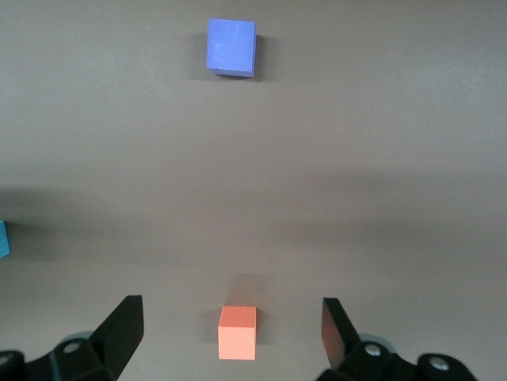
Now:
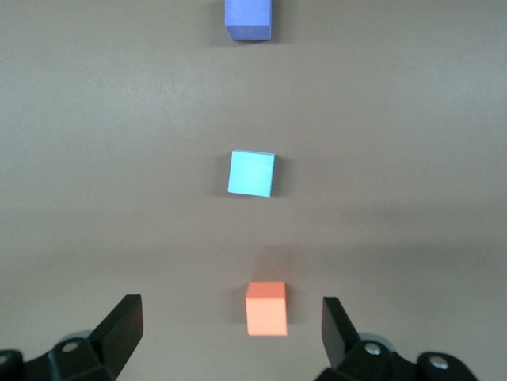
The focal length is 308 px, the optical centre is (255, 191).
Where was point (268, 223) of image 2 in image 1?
[242, 253]
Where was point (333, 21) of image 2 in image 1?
[315, 63]
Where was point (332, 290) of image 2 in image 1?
[301, 315]
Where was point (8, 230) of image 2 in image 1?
out of view
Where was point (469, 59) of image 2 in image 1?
[442, 110]
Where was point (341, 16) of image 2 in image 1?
[324, 59]
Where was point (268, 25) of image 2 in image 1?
[250, 70]
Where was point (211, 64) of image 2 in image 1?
[192, 97]
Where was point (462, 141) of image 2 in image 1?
[429, 186]
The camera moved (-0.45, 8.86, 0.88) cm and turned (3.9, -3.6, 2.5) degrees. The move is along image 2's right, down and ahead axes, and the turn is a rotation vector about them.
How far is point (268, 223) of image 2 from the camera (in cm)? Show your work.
In image 1: (242, 253)
Lens distortion: small
Without the rotation = (242, 253) rotated by (-3.9, 3.6, -2.5) degrees = (265, 275)
Shift in y = 275 - 223 = 52 px
Pixels from centre = 275 - 191 = 84 px
Depth = (focal length * move down - pixels from centre * move ahead) / shift = (308 * 8.86 - 84 * 0.88) / 52 = (2728.88 - 73.92) / 52 = 2654.96 / 52 = 51.1 cm
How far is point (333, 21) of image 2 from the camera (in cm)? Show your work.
In image 1: (315, 63)
Lens distortion: small
Without the rotation = (315, 63) rotated by (-3.9, 3.6, -2.5) degrees = (328, 83)
Shift in y = 83 - 21 = 62 px
Pixels from centre = 83 - 191 = -108 px
Depth = (focal length * move down - pixels from centre * move ahead) / shift = (308 * 8.86 - (-108) * 0.88) / 62 = (2728.88 - (-95.04)) / 62 = 2823.92 / 62 = 45.5 cm
